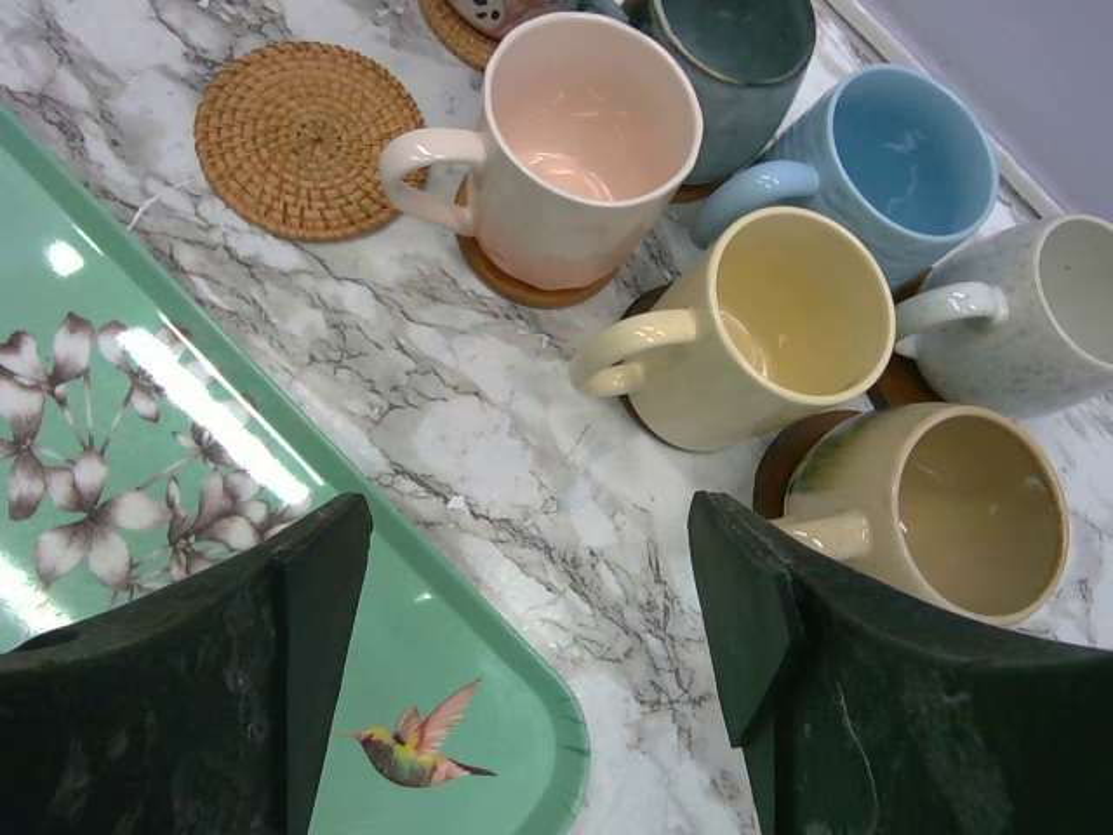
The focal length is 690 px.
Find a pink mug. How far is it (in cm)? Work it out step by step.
Pixel: (581, 152)
Opposite edges: (470, 236), (667, 55)
Span in the image = √((667 - 470)² + (236 - 55)²) = 268 px
True span ≈ 11.4 cm
Distance = focal length × true span / span in the image = 690 × 11.4 / 268 = 29.4 cm
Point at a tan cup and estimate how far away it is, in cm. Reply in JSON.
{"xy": [936, 496], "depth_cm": 32.3}
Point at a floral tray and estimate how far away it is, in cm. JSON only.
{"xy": [157, 456], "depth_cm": 28.0}
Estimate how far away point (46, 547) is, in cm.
26.3
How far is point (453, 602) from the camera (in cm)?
29.5
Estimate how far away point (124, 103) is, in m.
0.315
